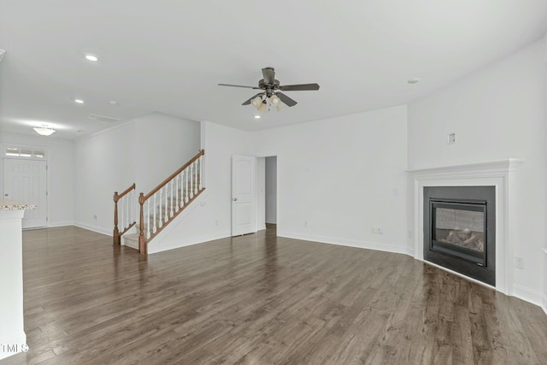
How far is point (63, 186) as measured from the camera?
26.7 ft

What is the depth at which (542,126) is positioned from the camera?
2.75 meters

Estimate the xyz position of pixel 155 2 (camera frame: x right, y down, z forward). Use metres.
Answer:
(-0.97, -1.47, 2.11)

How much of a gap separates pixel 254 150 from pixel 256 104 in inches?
151

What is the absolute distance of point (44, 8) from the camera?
2.19m

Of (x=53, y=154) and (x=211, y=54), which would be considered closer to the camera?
(x=211, y=54)

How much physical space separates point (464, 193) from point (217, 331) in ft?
11.8

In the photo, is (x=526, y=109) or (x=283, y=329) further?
(x=526, y=109)

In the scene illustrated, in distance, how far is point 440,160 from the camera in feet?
13.1

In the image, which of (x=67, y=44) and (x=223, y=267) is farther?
(x=223, y=267)

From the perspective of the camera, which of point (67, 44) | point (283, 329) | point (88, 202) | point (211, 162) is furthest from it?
point (88, 202)

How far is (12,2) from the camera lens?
2.12 metres

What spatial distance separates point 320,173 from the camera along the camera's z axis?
5.79 metres

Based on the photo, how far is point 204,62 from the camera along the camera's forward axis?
311cm

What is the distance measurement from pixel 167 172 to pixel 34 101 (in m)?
2.78

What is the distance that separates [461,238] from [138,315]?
13.7ft

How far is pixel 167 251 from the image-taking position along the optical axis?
4.92 meters

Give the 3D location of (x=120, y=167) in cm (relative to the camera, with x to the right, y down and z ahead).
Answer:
(-380, -38, 643)

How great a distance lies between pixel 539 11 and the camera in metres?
2.28

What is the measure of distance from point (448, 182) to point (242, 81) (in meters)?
3.32

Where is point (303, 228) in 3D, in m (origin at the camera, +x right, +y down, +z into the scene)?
(0.71, 1.08, 6.04)

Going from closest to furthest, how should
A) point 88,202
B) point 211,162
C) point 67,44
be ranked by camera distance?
point 67,44 < point 211,162 < point 88,202

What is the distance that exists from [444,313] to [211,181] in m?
4.86
